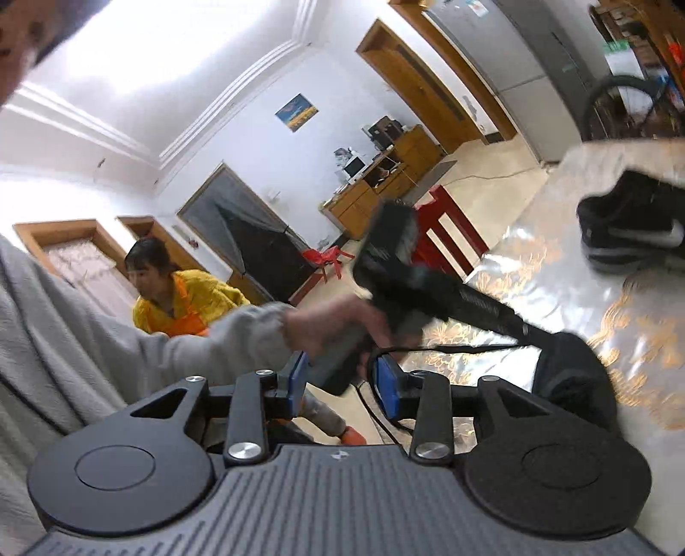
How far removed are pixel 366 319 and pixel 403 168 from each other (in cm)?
396.5

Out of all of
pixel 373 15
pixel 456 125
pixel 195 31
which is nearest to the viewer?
pixel 195 31

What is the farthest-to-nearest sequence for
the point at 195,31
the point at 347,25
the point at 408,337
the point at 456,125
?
the point at 456,125 → the point at 347,25 → the point at 195,31 → the point at 408,337

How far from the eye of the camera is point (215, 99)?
3.404 metres

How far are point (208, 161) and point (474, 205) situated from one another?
10.665ft

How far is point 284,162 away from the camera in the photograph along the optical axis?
3.898 m

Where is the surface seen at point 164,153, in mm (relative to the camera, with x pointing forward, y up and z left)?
(3470, 1629, 2293)

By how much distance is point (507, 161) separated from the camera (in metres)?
2.387

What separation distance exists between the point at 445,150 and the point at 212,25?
3199 mm

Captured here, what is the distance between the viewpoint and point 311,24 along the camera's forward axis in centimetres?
307.4

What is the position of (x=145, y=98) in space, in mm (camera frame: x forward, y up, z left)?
(2446, 1860, 2011)

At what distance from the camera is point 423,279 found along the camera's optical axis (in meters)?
0.178

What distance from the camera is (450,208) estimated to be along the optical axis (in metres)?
0.999

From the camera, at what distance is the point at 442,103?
3321mm

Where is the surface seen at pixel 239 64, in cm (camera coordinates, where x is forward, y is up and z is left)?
(312.8, 262.9, 123.2)

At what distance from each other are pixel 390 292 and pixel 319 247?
402.1 cm

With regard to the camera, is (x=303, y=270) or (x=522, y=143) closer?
(x=522, y=143)

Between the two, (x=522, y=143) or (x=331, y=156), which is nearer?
(x=522, y=143)

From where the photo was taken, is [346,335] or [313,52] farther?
[313,52]

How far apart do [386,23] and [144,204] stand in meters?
3.431

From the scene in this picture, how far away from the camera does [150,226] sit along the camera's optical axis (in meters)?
3.070

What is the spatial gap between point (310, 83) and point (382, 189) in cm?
177.8

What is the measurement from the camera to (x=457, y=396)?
3.42 inches
